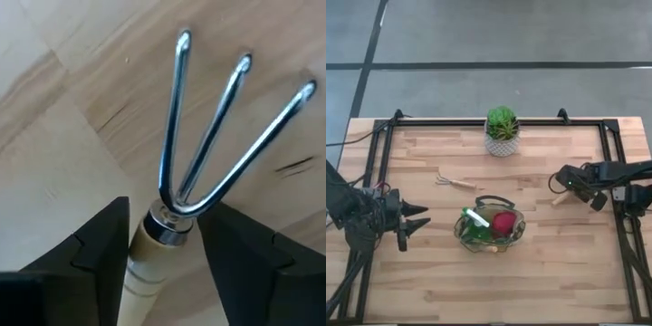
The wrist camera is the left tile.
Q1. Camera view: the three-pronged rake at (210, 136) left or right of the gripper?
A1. It's right for the three-pronged rake at (210, 136).

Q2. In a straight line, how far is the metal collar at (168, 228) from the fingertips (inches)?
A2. Something like 0.7 in.

